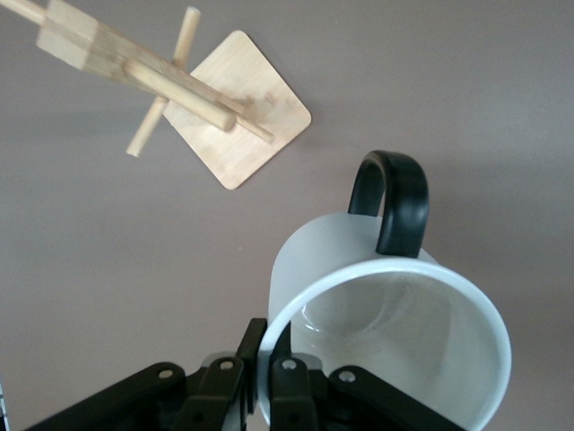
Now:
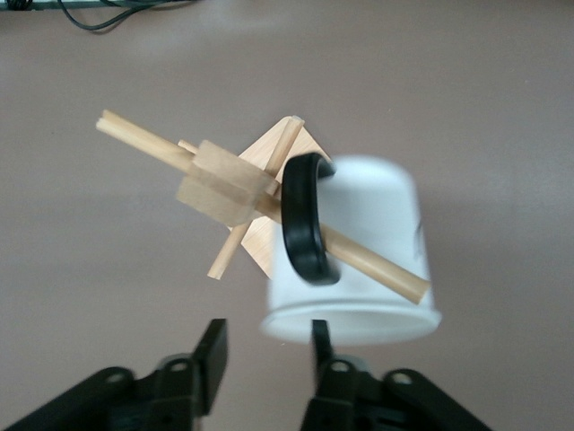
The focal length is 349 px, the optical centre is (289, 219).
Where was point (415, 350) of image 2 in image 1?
hidden
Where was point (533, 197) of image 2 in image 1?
[472, 109]
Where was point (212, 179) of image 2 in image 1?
[62, 29]
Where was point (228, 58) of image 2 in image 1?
out of view
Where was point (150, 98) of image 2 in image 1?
[107, 14]
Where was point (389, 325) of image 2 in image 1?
moved
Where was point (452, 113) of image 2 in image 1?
[397, 25]
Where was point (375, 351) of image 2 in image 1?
hidden
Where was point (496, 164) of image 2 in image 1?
[438, 77]
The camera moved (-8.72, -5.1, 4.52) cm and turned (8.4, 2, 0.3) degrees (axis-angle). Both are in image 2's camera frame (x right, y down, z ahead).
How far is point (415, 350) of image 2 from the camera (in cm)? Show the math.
Same point in image 1: hidden, so can't triangulate
Depth by eye ~ 46.7 cm
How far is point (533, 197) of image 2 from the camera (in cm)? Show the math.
Same point in image 1: (472, 109)
Lens distortion: small
Without the rotation = (472, 109) rotated by (-8.4, -2, -0.3) degrees = (450, 164)
Parallax in x = 450 - 533 = -83 px
Pixels from centre = 450 - 289 = 161 px
Depth = (focal length * move right - pixels from centre * move ahead) / parallax = (349 * (-8.72) - 161 * 4.52) / (-83) = (-3043.28 - 727.72) / (-83) = -3771 / (-83) = 45.4 cm
